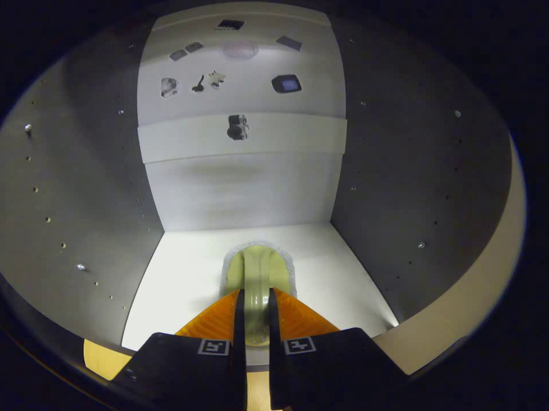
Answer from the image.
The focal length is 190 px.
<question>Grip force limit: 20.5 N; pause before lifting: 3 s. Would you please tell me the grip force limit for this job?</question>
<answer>The grip force limit is 20.5 N.</answer>
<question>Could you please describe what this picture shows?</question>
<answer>A gripper reaches into a cabinet-like space with dark side panels and a white back, where a pale green, rounded object sits between its fingers.</answer>
<question>what is distance of the pale strip at pixel <286, 136> to the camera
Report lengths in inches.</question>
<answer>Depth: 11.5 inches.</answer>
<question>Tell which is farther away: the spot at pixel <122, 216> or the spot at pixel <181, 283>.</question>
<answer>The spot at pixel <181, 283> is the more distant one.</answer>
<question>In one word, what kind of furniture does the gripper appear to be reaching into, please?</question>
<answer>Cabinet</answer>
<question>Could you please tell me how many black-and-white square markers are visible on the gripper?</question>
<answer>Two markers</answer>
<question>I want to know how far the open cabinet at pixel <183, 285> is from the camera. Report lengths in inches.</question>
<answer>Roughly 8.9 inches from the viewpoint.</answer>
